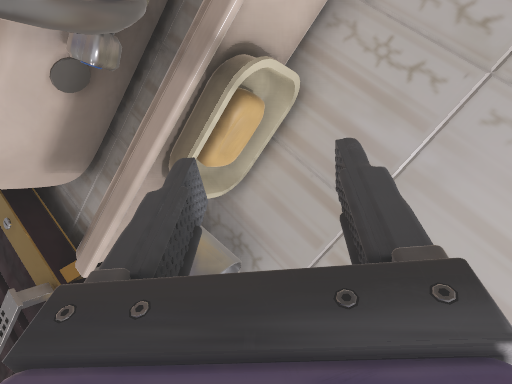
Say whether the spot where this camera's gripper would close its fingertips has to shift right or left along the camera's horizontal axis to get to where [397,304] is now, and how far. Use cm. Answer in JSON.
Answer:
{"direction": "right", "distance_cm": 2.1}

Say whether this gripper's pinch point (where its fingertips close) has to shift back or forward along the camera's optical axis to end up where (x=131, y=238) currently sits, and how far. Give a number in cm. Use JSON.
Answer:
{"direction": "back", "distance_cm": 5.2}

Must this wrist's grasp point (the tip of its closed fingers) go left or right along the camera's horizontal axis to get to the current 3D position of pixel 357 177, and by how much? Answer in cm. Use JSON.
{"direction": "right", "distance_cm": 3.2}

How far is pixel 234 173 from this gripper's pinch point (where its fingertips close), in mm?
187

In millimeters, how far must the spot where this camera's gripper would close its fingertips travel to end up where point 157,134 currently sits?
119

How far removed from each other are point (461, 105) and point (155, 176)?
26.9 cm

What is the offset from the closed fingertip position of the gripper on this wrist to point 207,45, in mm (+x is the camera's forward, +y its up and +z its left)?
(53, 90, 39)

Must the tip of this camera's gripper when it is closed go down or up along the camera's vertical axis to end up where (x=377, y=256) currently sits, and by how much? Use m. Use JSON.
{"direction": "down", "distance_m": 0.027}

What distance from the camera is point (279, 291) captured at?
0.206 feet

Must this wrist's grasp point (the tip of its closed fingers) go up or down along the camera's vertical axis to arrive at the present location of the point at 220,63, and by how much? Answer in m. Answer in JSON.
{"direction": "up", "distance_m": 0.092}

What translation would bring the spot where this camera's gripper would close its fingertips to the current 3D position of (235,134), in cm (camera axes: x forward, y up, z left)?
(12.2, 4.3, 2.4)

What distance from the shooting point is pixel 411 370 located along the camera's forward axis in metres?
0.046

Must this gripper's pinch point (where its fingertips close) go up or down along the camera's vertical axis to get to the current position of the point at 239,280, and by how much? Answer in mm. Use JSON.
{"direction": "down", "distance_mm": 29}

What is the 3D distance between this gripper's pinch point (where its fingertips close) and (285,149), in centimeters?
17.3

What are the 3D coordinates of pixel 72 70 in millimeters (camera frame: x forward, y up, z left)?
(342, 138, 208)

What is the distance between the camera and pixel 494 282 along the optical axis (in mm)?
244

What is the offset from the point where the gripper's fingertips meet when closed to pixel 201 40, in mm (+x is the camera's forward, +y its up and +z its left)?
(54, 95, 43)

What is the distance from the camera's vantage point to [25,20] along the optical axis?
0.150 meters

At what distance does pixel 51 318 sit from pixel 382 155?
0.892 feet

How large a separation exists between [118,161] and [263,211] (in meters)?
0.246
